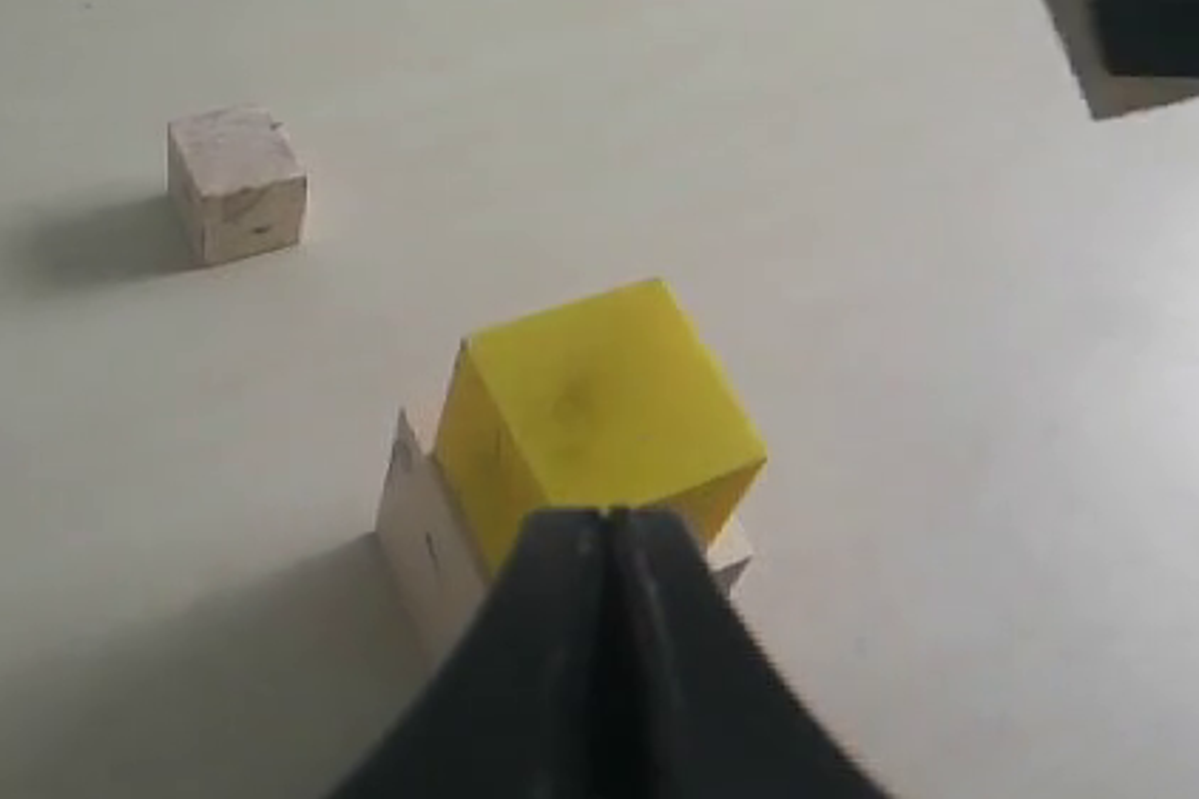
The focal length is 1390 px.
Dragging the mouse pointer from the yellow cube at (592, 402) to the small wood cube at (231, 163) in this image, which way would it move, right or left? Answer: Left
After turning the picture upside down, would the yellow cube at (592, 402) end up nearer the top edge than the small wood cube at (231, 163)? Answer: Yes
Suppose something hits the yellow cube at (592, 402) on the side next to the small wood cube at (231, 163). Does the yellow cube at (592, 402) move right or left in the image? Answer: Right
